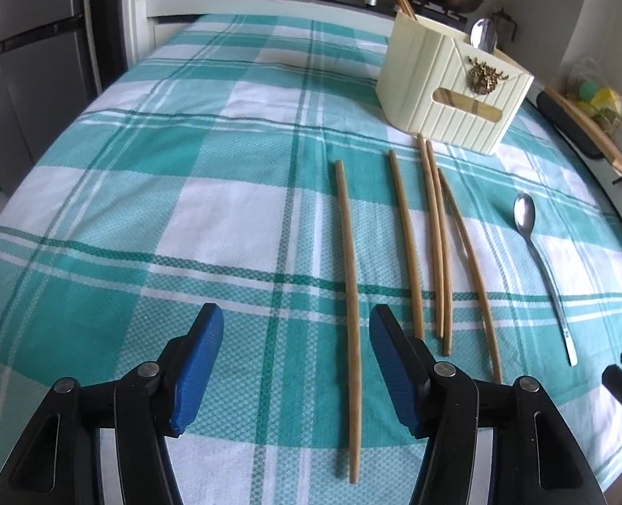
Q1. Which one's nearer, the surface at (297, 117) or the surface at (90, 315)?
A1. The surface at (90, 315)

Q2. Can you tell how far the surface at (517, 198) is from the camera? A rough figure will do. Don't use digits.
A2. Twenty-five centimetres

Q3. How far is the surface at (337, 179) from where the picture was taken? A rough figure will do. Don't use digits.
A3. Twenty-four centimetres

Q4. is the surface at (426, 394) more distant from the lens than the surface at (312, 405)
Answer yes or no.
A4. No

Q5. How far off is the surface at (127, 228) from whoever took this picture? A rough figure will do. Don't use digits.
A5. Eighteen centimetres

